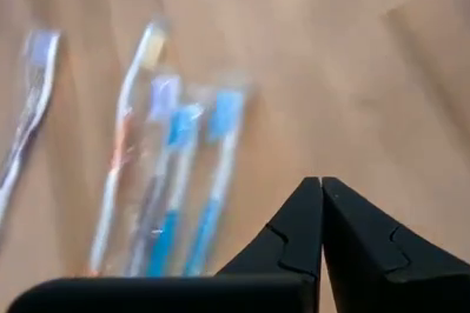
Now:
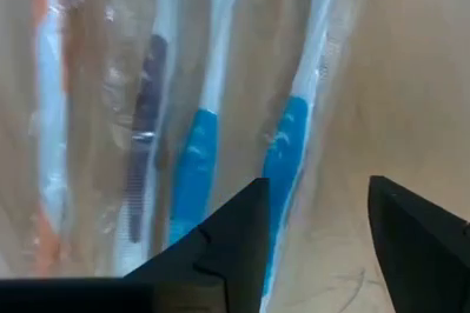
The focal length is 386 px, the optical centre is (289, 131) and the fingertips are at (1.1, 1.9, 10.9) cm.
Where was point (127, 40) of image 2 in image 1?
[142, 179]
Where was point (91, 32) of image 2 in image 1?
[128, 177]
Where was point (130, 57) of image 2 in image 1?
[141, 188]
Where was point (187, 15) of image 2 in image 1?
[168, 164]
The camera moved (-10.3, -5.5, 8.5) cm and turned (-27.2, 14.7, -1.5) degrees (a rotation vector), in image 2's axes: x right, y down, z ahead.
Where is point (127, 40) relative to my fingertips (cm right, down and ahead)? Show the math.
In image 1: (142, 179)
Lens distortion: small
Corrected for the turn = (142, 179) rotated by (27.2, -14.7, 1.5) degrees = (-2, -25)
Shift in x = -2 - 127 = -129 px
Pixels from centre = -2 - 289 = -291 px
Depth = (focal length * move right - pixels from centre * move ahead) / shift = (386 * (-10.3) - (-291) * 8.5) / (-129) = (-3975.8 - (-2473.5)) / (-129) = -1502.3 / (-129) = 11.6 cm
Right of the camera = (x - centre x) * depth / focal length = (127 - 289) * 11.6 / 386 = -4.9 cm
Down from the camera = (y - centre y) * depth / focal length = (40 - 131) * 11.6 / 386 = -2.7 cm
Offset = (right, down, depth) - fingertips = (-4.9, -2.7, 11.6) - (1.1, 1.9, 10.9) = (-6.0, -4.6, 0.7) cm
Between the fingers? no
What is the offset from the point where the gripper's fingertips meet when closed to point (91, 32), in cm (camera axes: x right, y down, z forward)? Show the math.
In image 1: (128, 177)
Lens distortion: small
Corrected for the turn = (128, 177) rotated by (27.2, -14.7, 1.5) degrees = (-23, -29)
Shift in x = -23 - 91 = -114 px
Pixels from centre = -23 - 289 = -312 px
Depth = (focal length * move right - pixels from centre * move ahead) / shift = (386 * (-10.3) - (-312) * 8.5) / (-114) = (-3975.8 - (-2652)) / (-114) = -1323.8 / (-114) = 11.6 cm
Right of the camera = (x - centre x) * depth / focal length = (91 - 289) * 11.6 / 386 = -6.0 cm
Down from the camera = (y - centre y) * depth / focal length = (32 - 131) * 11.6 / 386 = -3.0 cm
Offset = (right, down, depth) - fingertips = (-6.0, -3.0, 11.6) - (1.1, 1.9, 10.9) = (-7.1, -4.9, 0.7) cm
Between the fingers? no
